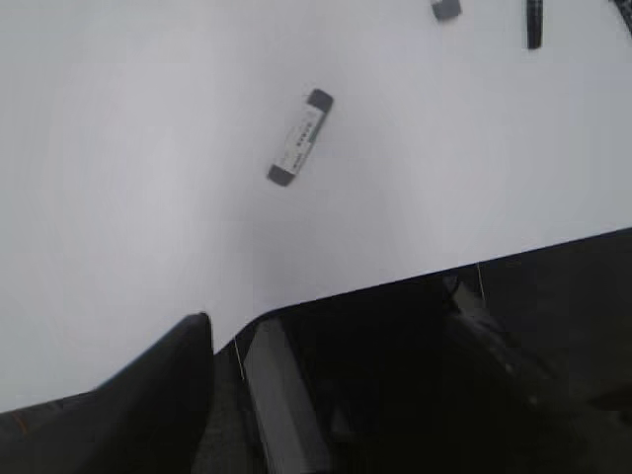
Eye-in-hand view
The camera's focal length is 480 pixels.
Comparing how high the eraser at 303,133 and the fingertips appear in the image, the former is higher.
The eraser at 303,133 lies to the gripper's left.
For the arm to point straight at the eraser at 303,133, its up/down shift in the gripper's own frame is 0.016 m up.
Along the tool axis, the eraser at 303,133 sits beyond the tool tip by 0.210 m.
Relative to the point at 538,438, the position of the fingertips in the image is higher.
